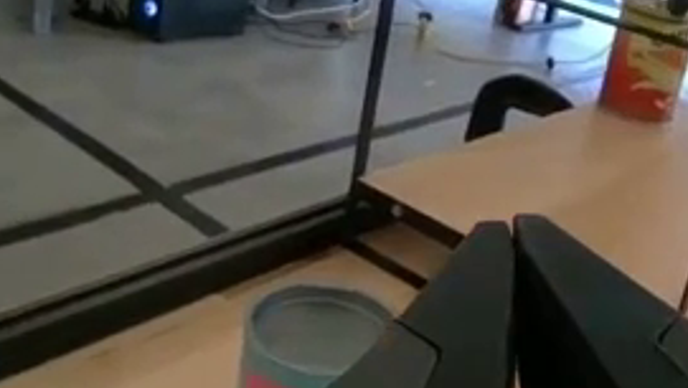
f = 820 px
Now determine: the point at (422, 19) or the point at (516, 191), which is farther from the camera?
[a] the point at (516, 191) [b] the point at (422, 19)

b

How far is the point at (415, 204) from me, looking through this camera?
[a] 0.5 metres [b] 0.3 metres

a

The point at (59, 21) or the point at (458, 368): which one is farther away from the camera?
[a] the point at (59, 21) [b] the point at (458, 368)

a

Depth of the point at (173, 143) from the viewer?
[a] 2.7 metres [b] 1.8 metres

a

Tell me the distance from the viewpoint to the point at (262, 163).
[a] 1.8 metres [b] 1.2 metres [c] 2.7 metres

c

